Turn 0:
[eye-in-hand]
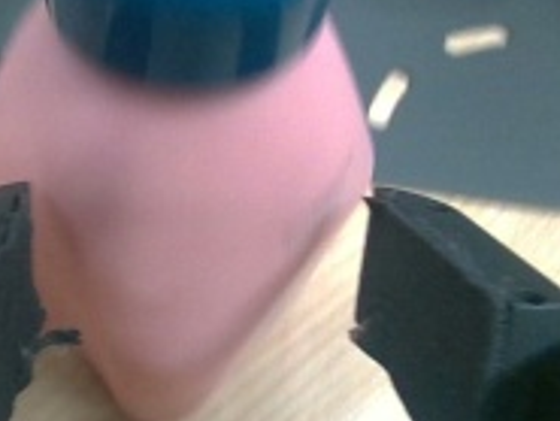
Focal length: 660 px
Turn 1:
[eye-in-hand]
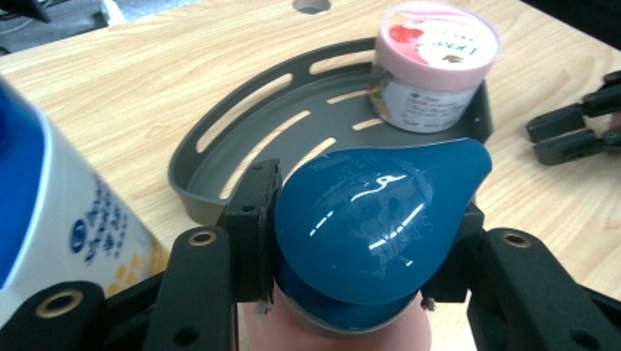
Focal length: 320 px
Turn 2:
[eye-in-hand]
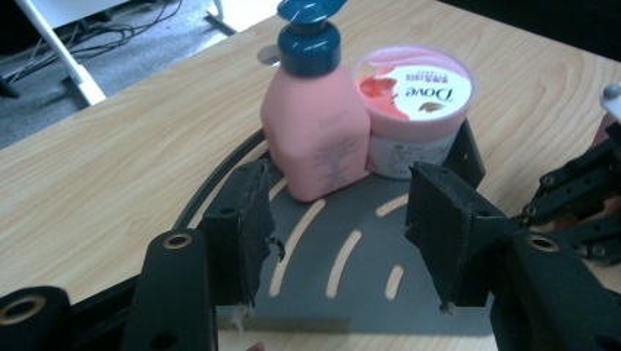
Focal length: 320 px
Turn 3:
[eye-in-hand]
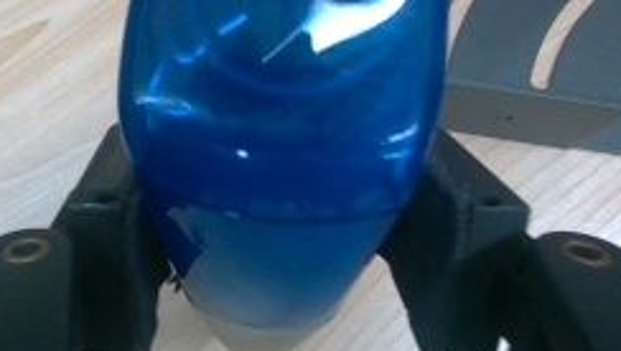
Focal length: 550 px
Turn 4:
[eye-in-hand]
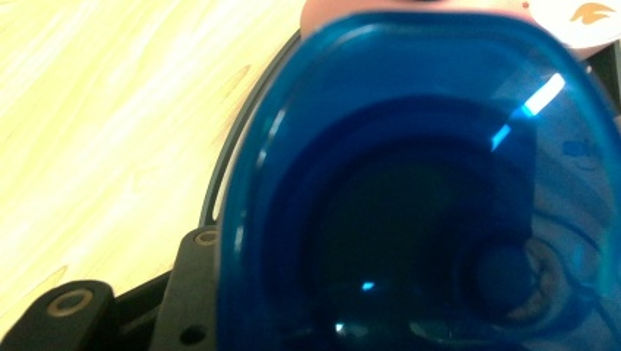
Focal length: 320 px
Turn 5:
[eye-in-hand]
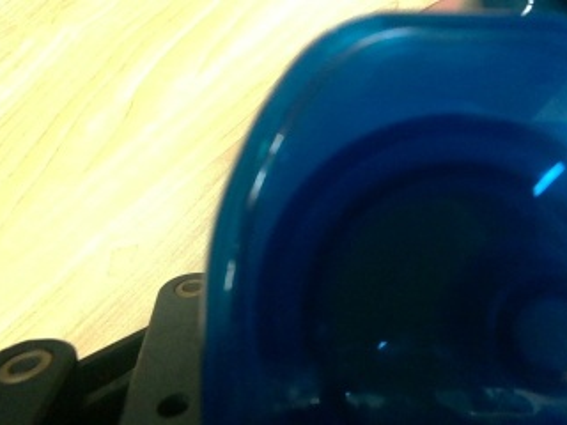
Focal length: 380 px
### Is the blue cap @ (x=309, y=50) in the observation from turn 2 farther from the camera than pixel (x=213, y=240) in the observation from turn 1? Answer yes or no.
yes

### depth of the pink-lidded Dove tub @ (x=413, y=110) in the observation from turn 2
22.5 centimetres

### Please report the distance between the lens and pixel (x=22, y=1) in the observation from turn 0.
21.9 centimetres

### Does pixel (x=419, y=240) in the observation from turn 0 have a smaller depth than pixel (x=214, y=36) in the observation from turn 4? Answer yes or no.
yes

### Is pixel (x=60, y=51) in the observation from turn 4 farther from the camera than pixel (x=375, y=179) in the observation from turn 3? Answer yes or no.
yes

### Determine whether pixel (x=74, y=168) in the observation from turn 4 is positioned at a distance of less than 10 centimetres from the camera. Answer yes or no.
no

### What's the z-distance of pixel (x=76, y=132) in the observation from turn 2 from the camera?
34.2 centimetres

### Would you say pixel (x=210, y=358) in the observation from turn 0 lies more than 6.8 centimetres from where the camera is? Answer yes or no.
yes

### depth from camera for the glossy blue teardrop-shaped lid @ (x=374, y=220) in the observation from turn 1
7.2 centimetres

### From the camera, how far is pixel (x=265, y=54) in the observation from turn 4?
21.4 centimetres

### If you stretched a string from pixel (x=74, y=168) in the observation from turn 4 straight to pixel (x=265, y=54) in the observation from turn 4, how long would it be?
14.9 centimetres

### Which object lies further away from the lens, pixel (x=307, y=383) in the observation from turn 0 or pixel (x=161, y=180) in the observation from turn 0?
pixel (x=307, y=383) in the observation from turn 0

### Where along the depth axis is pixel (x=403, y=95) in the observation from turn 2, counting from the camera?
23.5 centimetres

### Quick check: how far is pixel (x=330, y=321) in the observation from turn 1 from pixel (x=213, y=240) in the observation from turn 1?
3.6 centimetres

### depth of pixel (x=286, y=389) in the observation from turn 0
17.8 centimetres

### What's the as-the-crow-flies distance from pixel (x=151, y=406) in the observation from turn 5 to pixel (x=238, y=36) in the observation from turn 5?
20.1 centimetres

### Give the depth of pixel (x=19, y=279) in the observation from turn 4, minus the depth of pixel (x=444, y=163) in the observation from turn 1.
12.2 centimetres

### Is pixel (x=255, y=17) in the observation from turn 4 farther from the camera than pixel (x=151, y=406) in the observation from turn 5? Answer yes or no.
yes

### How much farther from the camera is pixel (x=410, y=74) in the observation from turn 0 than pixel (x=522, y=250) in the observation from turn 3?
15.6 centimetres

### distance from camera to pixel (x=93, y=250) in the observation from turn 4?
20.4 centimetres

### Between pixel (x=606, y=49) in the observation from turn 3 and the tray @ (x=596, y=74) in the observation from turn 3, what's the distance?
1.3 centimetres

